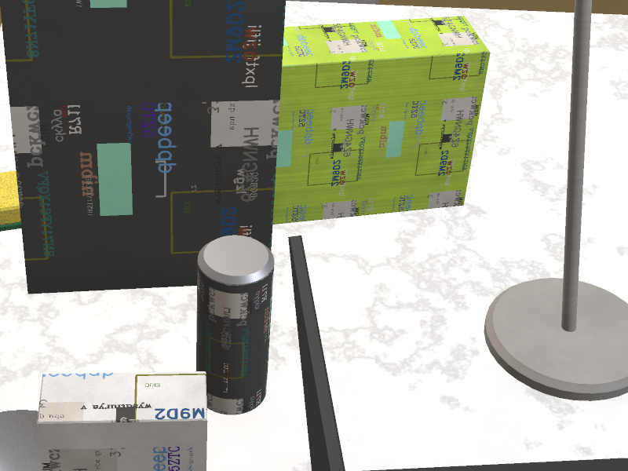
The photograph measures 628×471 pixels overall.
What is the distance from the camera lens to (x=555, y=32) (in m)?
1.44

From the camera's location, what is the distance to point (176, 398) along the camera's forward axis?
0.68 m

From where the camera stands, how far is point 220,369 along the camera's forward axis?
2.928ft

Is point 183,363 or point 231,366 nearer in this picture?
point 231,366

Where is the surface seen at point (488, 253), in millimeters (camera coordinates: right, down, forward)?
(154, 16, 1100)

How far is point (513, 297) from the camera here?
1.03m

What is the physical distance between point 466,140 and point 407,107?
72mm

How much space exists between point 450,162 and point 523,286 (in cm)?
14.4

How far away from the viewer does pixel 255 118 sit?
945 millimetres

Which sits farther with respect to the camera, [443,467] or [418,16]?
[418,16]

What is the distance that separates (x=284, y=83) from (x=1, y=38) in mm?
452

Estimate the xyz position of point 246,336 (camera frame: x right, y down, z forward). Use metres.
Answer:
(-0.047, 0.071, 0.874)

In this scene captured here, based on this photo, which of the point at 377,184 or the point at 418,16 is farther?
the point at 418,16

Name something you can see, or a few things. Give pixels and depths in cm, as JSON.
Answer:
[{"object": "box", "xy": [377, 117], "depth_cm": 106.7}]

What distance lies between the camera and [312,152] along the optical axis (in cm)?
107.3

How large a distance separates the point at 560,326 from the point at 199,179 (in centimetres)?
31.1

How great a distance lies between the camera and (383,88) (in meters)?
1.05

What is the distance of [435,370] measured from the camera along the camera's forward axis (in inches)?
38.49
